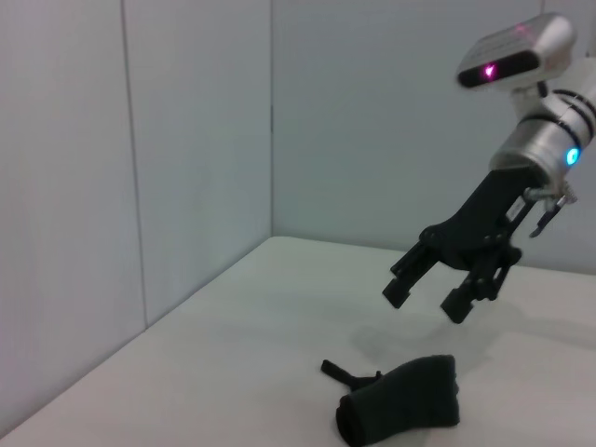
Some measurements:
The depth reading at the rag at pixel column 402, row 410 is 492 millimeters.
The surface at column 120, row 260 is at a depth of 601 millimeters.
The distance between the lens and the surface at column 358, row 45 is 874 millimeters.
